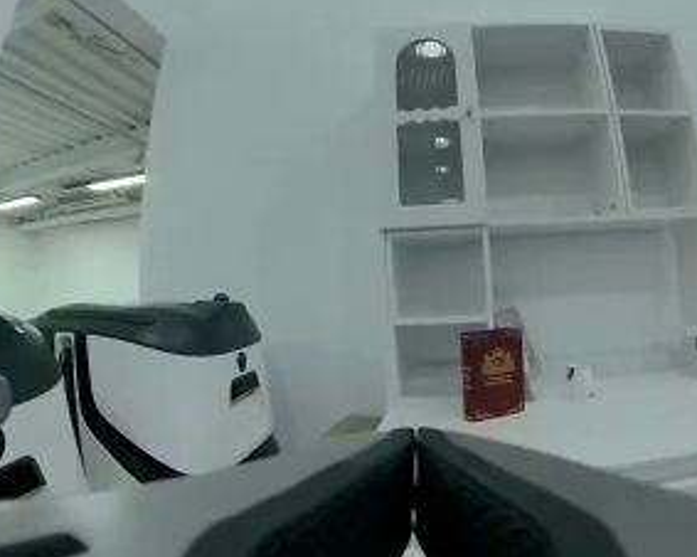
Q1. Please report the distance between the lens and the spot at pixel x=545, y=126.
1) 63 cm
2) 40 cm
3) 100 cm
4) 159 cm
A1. 3

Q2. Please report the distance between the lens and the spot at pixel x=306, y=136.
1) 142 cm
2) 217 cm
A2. 1

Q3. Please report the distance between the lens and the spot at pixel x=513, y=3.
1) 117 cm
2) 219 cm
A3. 1

